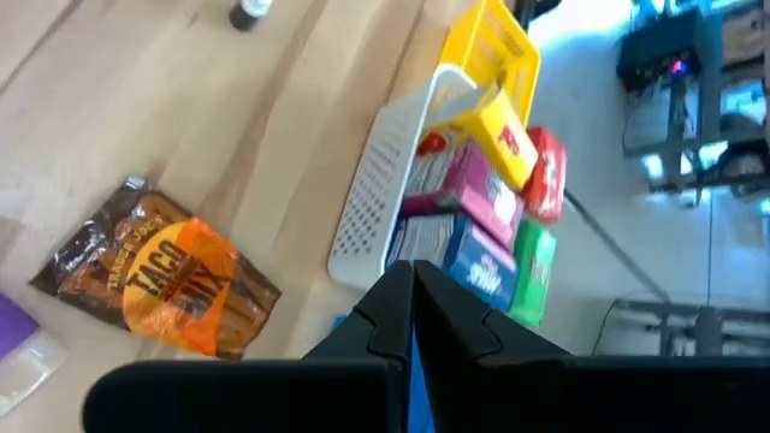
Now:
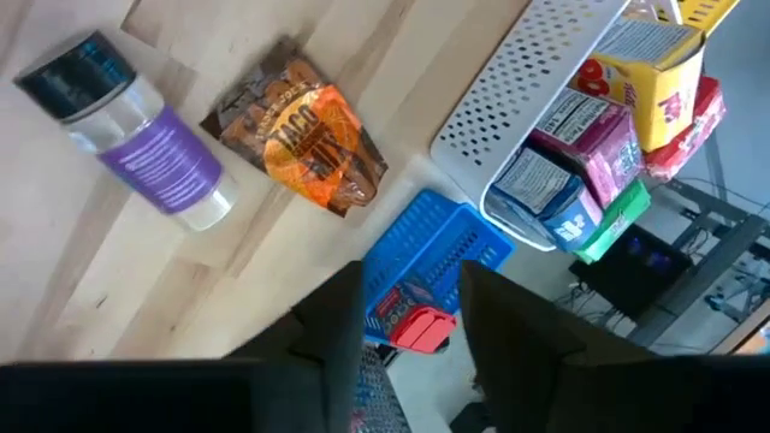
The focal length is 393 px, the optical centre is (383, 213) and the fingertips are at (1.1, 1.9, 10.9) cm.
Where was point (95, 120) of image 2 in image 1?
out of view
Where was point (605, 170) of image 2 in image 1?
[483, 201]
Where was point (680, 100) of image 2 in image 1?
[511, 131]
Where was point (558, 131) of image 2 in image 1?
[425, 186]
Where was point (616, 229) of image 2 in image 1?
[539, 276]
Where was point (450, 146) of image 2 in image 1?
[343, 253]
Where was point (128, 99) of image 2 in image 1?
out of view
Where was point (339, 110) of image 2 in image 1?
[209, 239]
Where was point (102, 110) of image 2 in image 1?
out of view
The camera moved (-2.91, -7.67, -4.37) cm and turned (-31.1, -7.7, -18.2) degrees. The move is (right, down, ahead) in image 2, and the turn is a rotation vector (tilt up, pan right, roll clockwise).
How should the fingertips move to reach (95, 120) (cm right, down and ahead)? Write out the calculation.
In image 1: out of view, so can't triangulate
Depth by eye ≈ 18.1 cm
Right of the camera ≈ -13.5 cm
Down from the camera ≈ -4.3 cm
Offset = (right, down, depth) − fingertips = (-13.5, -4.3, 18.1) − (1.1, 1.9, 10.9) = (-14.6, -6.2, 7.2) cm
Is that point where the fingertips would close? no
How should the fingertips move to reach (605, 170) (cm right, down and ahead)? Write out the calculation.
In image 1: (483, 201)
Lens distortion: small
Without the rotation = (483, 201) rotated by (31.1, 7.7, 18.2) degrees = (601, 9)
Disparity in y = 9 − 170 = -161 px
Pixels from centre = 9 − 213 = -204 px
Depth = (focal length × move down − pixels from centre × move ahead) ÷ disparity = (393 × (-7.67) − (-204) × (-4.37)) ÷ (-161) = (-3014.31 − 891.48) ÷ (-161) = -3905.79 ÷ (-161) = 24.3 cm
Right of the camera ≈ 14.0 cm
Down from the camera ≈ -2.7 cm
Offset = (right, down, depth) − fingertips = (14.0, -2.7, 24.3) − (1.1, 1.9, 10.9) = (12.9, -4.6, 13.4) cm
Is that point where the fingertips would close? no
